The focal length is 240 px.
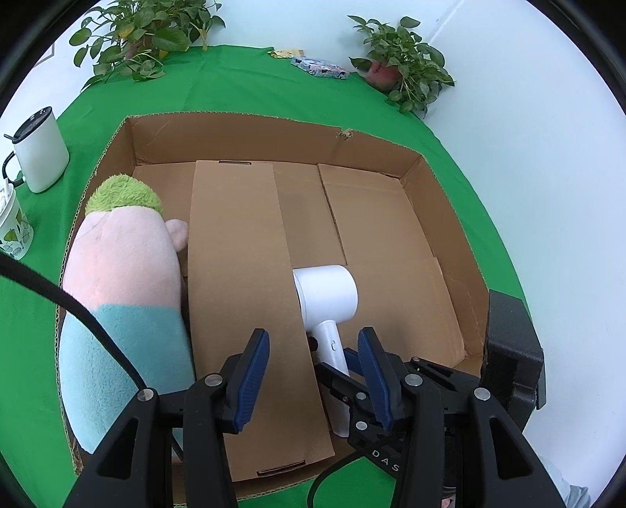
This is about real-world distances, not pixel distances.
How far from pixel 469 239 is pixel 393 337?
0.36 metres

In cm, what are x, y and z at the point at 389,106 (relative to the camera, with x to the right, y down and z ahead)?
(27.1, -58.6, 68.5)

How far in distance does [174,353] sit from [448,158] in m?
0.89

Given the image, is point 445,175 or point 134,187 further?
point 445,175

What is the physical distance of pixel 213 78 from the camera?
15.87 inches

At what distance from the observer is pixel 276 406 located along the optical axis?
136 mm

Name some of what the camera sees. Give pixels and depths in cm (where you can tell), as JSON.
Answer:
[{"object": "white lidded mug", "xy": [39, 152]}, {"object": "open cardboard box", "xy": [243, 132], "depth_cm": 25.6}, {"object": "patterned cup", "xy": [14, 226]}, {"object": "upright cardboard divider", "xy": [238, 296], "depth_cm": 15.9}, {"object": "small packet", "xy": [319, 66], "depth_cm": 58.3}, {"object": "dryer", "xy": [326, 294], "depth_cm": 19.7}]

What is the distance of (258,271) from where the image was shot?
6.78 inches

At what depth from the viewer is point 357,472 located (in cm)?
18.7

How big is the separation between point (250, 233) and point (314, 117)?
396 mm

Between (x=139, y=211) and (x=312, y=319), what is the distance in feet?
0.50

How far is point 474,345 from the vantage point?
28.9 centimetres

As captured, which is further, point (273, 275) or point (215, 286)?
point (273, 275)

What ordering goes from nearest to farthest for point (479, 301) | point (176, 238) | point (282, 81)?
point (176, 238)
point (479, 301)
point (282, 81)

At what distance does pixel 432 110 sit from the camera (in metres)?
0.72

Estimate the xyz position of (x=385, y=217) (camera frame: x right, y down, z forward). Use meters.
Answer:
(0.110, -0.082, 0.350)

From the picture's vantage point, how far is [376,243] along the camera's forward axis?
0.32 metres

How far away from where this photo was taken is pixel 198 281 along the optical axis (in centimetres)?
15.2
